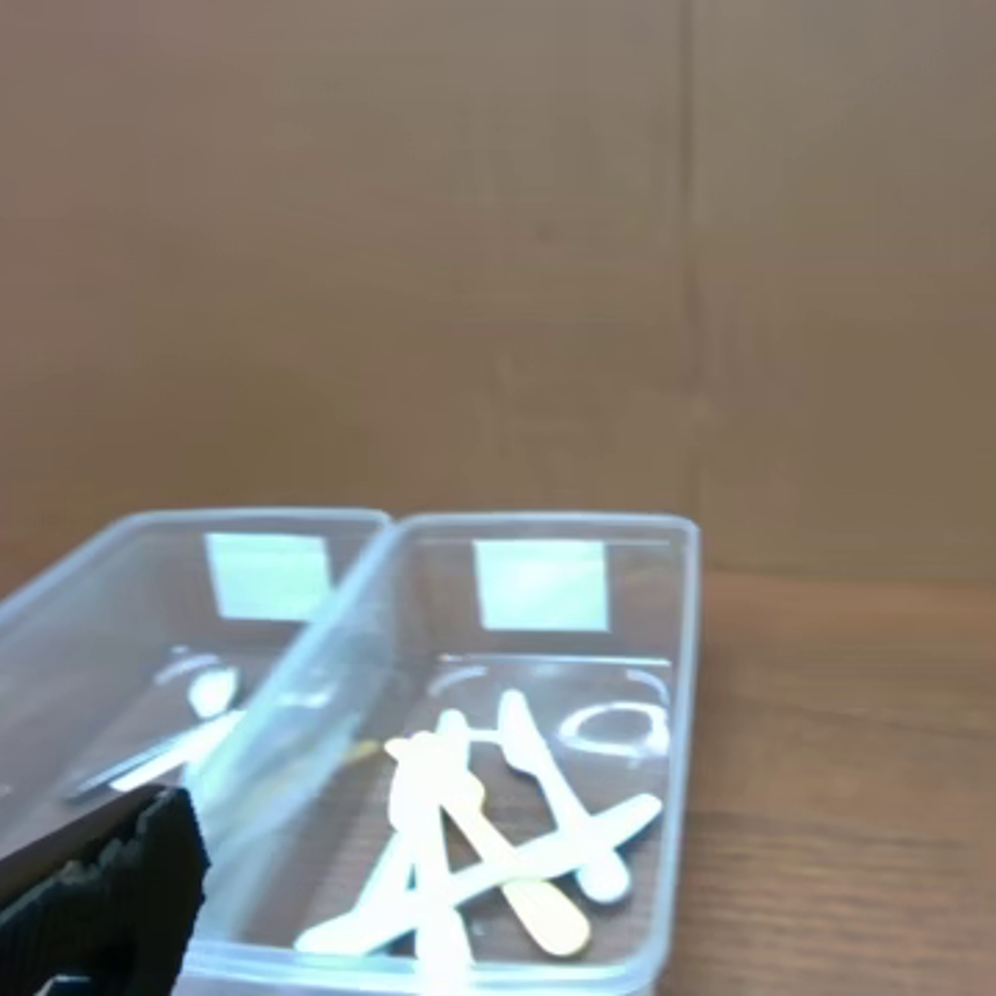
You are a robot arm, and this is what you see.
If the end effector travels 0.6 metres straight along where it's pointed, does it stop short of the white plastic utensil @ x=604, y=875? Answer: no
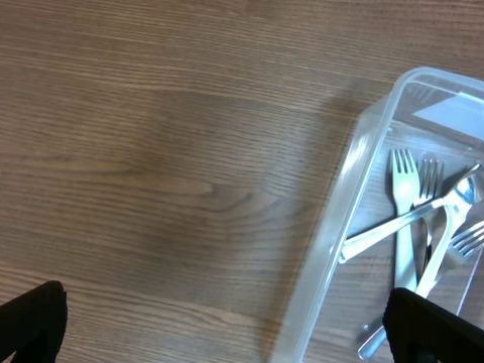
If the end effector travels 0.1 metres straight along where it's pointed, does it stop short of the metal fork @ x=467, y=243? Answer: yes
